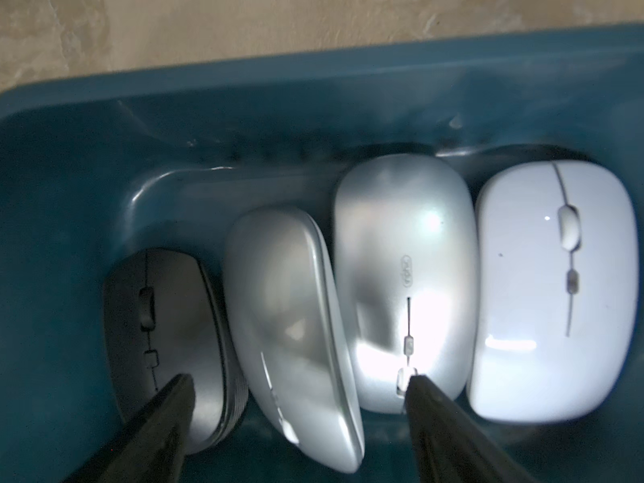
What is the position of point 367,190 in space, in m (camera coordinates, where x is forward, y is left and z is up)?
(0.101, -0.016, 0.018)

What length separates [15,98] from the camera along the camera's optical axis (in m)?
0.060

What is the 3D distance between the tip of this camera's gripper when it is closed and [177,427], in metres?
0.040

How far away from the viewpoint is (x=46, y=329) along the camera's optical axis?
96 millimetres

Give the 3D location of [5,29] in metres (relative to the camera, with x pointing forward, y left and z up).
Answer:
(0.105, 0.139, 0.087)

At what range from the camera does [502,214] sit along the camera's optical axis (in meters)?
0.107

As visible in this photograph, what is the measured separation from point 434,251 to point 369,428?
0.099 meters

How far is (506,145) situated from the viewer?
115 millimetres

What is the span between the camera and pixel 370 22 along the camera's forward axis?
0.107 metres

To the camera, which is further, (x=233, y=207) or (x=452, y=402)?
(x=233, y=207)

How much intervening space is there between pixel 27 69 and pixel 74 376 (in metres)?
0.128

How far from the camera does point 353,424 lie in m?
0.098

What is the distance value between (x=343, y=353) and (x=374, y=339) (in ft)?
0.047

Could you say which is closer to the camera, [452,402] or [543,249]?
[452,402]

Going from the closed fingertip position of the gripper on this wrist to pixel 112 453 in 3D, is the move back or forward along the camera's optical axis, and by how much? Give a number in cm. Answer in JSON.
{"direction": "back", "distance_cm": 3.7}

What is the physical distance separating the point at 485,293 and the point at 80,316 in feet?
0.547

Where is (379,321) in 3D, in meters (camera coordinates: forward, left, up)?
(0.104, -0.021, -0.028)

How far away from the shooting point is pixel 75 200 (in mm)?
99

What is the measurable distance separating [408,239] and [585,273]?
0.064 m

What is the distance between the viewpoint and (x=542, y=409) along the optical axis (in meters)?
0.110

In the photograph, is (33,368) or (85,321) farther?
(85,321)

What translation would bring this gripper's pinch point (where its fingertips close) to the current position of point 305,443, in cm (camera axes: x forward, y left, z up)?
(0.5, -0.1, -2.1)

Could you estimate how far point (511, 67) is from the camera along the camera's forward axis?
0.066 m

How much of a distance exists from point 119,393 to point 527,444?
18.9 cm

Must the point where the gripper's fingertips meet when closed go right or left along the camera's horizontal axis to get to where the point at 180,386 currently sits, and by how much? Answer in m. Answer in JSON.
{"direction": "left", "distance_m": 0.037}
